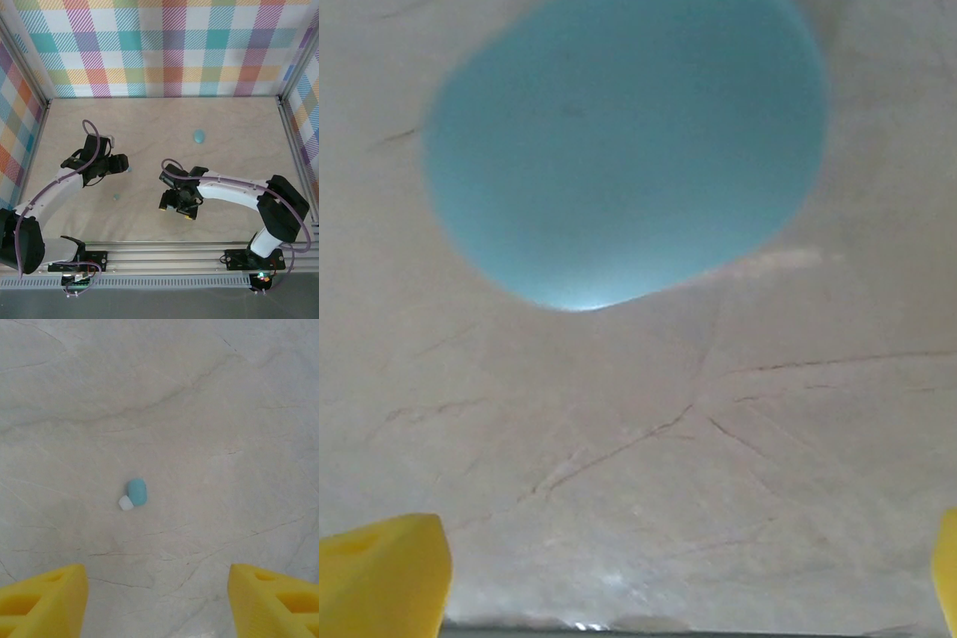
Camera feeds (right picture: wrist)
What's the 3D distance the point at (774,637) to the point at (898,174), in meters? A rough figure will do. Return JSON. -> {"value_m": 0.14}
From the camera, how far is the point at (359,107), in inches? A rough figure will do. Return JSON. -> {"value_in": 4}
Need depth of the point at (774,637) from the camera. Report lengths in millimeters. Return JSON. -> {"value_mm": 171}
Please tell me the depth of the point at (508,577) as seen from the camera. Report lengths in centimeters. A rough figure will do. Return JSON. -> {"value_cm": 19}
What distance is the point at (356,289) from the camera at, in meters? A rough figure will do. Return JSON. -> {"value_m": 0.14}
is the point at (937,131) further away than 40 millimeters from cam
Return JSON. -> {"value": true}
